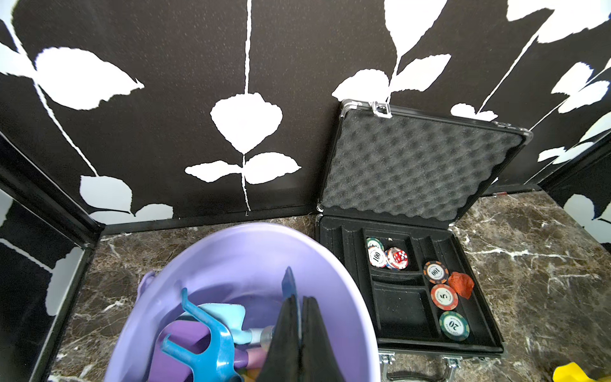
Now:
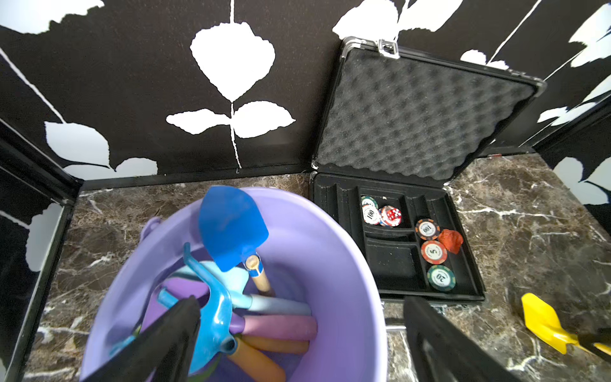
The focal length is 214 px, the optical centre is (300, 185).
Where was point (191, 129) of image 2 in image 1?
[206, 178]
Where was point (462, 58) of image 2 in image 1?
[452, 111]
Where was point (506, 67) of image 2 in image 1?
[494, 117]
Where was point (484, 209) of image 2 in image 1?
[494, 250]
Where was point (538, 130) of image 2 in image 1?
[540, 168]
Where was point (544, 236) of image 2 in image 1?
[562, 278]
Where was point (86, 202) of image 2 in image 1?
[106, 246]
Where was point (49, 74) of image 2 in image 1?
[91, 138]
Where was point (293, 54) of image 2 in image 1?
[298, 114]
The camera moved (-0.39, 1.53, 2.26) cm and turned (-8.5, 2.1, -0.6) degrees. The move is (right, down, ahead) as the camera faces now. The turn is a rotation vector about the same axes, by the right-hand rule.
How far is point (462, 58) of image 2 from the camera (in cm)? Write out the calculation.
In image 1: (452, 111)
Lens distortion: small, but non-square pixels can throw off triangulation
Depth by eye: about 35.0 cm
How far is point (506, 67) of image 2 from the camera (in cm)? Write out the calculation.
In image 1: (494, 117)
Lens distortion: small, but non-square pixels can throw off triangulation
Depth by eye: about 38.6 cm
